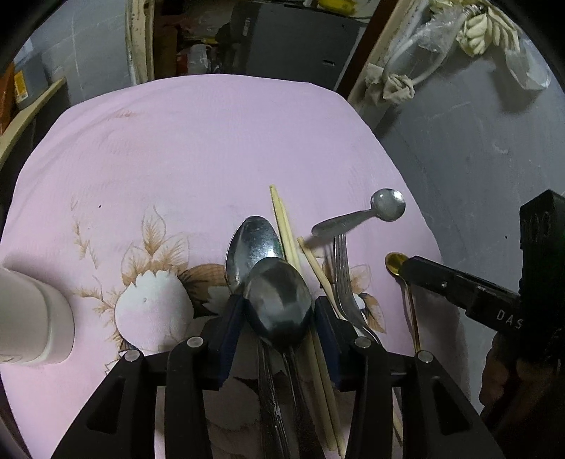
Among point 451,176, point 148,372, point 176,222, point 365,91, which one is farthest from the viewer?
point 365,91

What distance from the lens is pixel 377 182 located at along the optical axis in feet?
0.671

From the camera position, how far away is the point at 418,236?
0.189 meters

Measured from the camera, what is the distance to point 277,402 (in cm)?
9.8

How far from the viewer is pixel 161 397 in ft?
0.270

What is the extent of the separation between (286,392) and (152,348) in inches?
3.17

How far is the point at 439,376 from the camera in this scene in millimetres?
51

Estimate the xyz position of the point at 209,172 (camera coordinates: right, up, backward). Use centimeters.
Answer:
(-5.4, 5.7, -15.5)

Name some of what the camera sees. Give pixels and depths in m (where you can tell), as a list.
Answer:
- small spoon (387, 210): 0.186 m
- fork (341, 268): 0.150 m
- white cup (35, 318)
- big spoon (279, 300): 0.114 m
- pink cloth (212, 141): 0.168 m

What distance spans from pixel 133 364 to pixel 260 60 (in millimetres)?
1034

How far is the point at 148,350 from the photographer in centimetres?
9.7

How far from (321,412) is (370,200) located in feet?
0.586

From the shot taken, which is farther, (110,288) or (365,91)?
(365,91)

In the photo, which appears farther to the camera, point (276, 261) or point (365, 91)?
point (365, 91)

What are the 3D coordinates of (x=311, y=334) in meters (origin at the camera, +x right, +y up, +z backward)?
(0.019, -0.052, -0.121)

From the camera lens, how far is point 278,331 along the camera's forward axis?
0.350 feet

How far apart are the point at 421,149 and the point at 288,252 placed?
700mm

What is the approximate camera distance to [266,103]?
0.699 ft
